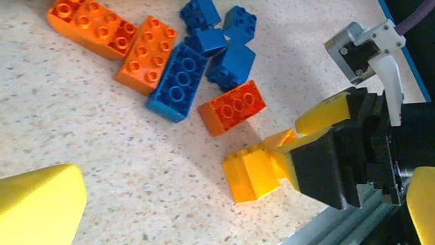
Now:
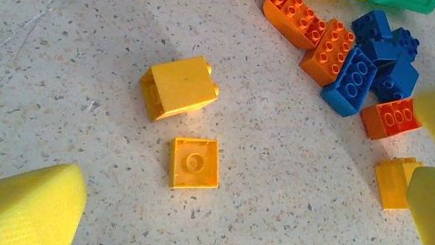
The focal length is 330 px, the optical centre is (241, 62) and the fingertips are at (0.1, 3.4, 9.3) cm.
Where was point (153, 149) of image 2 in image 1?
out of view
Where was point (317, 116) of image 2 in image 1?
[144, 131]
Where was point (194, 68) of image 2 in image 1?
out of view
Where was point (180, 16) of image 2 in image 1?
out of view
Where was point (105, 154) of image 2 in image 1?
out of view
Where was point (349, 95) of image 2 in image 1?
[174, 101]
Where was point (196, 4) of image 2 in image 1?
out of view
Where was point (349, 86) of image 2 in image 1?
[173, 90]
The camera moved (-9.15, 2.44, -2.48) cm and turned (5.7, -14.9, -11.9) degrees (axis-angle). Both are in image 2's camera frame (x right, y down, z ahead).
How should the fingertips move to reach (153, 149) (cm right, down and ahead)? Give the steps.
In image 1: out of view, so can't triangulate
Estimated depth ≈ 22.0 cm
Right of the camera = (x - centre x) · depth / focal length = (153 - 241) · 22.0 / 330 = -5.9 cm
Down from the camera = (y - centre y) · depth / focal length = (149 - 62) · 22.0 / 330 = 5.8 cm
From the fingertips = (right, down, depth) - fingertips = (-5.9, 5.8, 22.0) - (0.1, 3.4, 9.3) = (-6.0, 2.4, 12.7) cm
If I closed now, would that point be between the fingertips? no
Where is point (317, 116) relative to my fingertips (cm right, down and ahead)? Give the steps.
In image 1: (144, 131)
Lens distortion: small
With the camera's turn undone = (144, 131) rotated by (-5.7, 14.9, 11.9) degrees = (216, 150)
Disparity in x = 216 - 317 = -101 px
Pixels from centre = 216 - 241 = -25 px
Depth = (focal length · move right - pixels from centre · move ahead) / disparity = (330 · (-9.15) - (-25) · (-2.48)) / (-101) = (-3019.5 - 62) / (-101) = -3081.5 / (-101) = 30.5 cm
Right of the camera = (x - centre x) · depth / focal length = (317 - 241) · 30.5 / 330 = 7.0 cm
Down from the camera = (y - centre y) · depth / focal length = (116 - 62) · 30.5 / 330 = 5.0 cm
From the fingertips = (right, down, depth) - fingertips = (7.0, 5.0, 30.5) - (0.1, 3.4, 9.3) = (6.9, 1.6, 21.2) cm
If I closed now, would that point be between the fingertips? no
